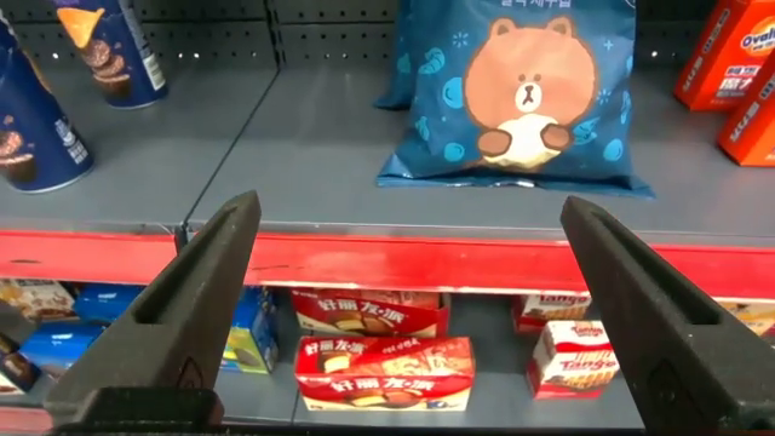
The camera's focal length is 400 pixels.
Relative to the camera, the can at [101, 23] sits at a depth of 0.386 meters.
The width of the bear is 0.083 meters.
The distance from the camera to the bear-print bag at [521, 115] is 0.264 meters.
